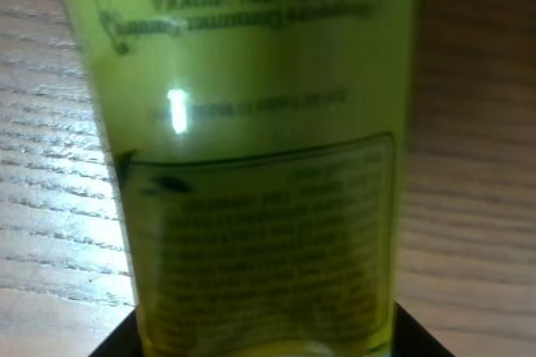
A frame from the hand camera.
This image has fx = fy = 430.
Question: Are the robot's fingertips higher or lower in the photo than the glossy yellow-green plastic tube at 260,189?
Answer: The robot's fingertips are lower in the photo.

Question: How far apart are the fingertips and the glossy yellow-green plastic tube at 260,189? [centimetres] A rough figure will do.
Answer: Estimated at 5 cm.

